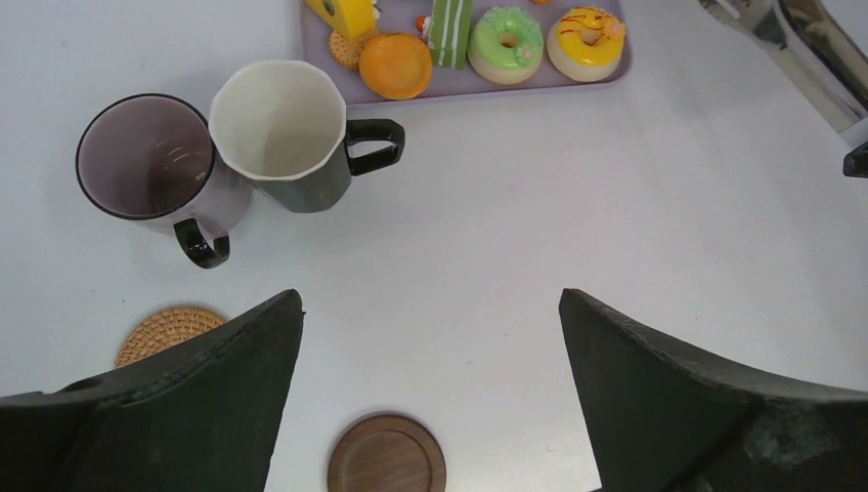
- After rotating the photo 90 degrees clockwise, is the doughnut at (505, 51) higher or lower than the mauve mug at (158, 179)?
- Lower
- After rotating the frame by 180°, which direction from the doughnut, left or right, would you look to find the mauve mug?
- Right
- When handing tools across in bottom-to-top image order, which of the doughnut or the mauve mug passes over first?
- The mauve mug
